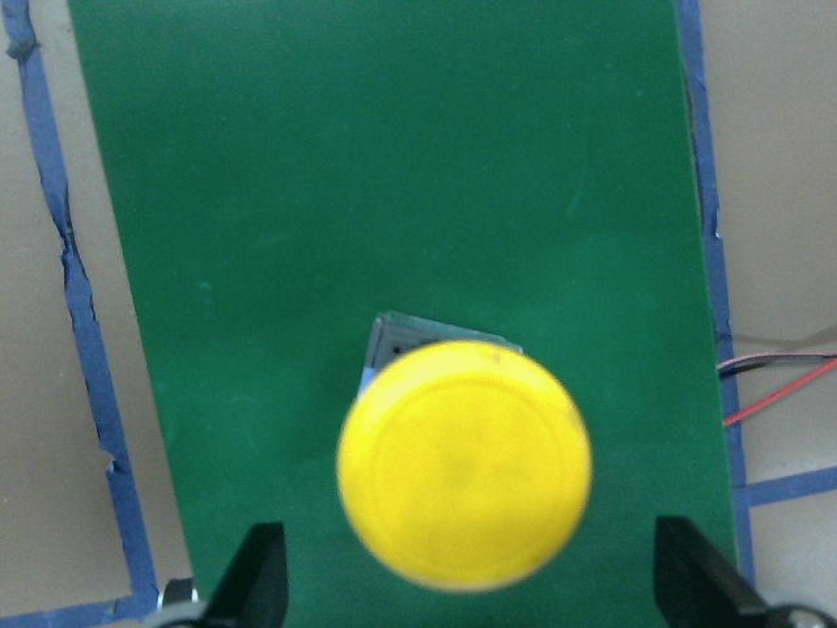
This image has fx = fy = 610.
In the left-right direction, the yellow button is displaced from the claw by 3 millimetres to the left.
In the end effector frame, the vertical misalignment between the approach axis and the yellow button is 32 millimetres up.
